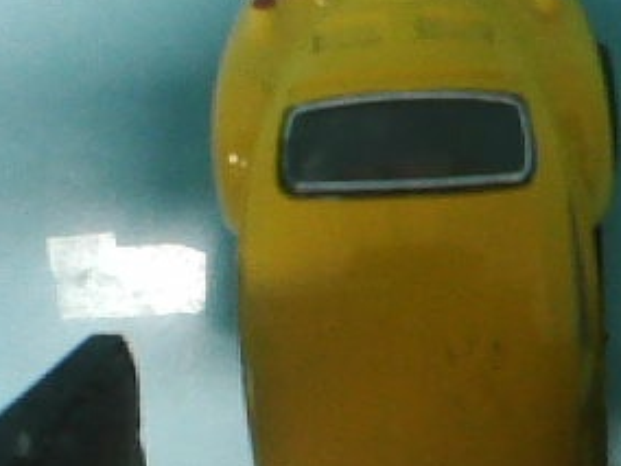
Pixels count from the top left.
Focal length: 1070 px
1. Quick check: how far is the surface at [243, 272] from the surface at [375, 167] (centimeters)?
1.7 centimeters
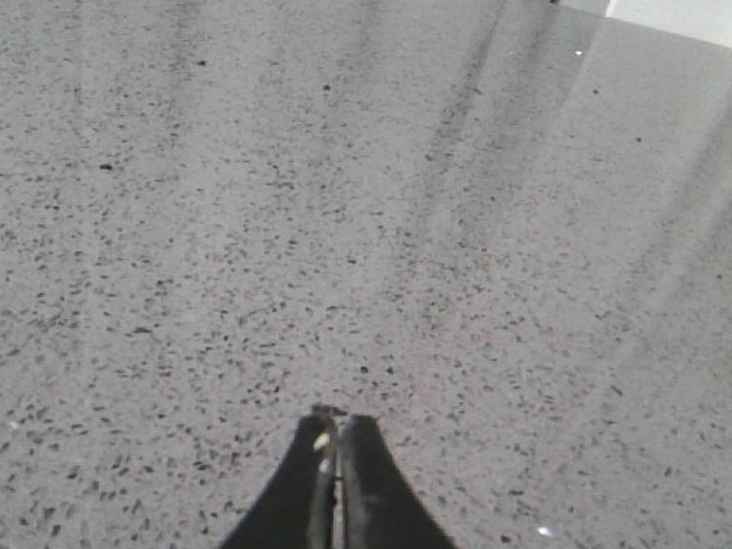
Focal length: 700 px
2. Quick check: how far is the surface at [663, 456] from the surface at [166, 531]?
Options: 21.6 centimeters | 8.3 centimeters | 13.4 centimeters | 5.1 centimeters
13.4 centimeters
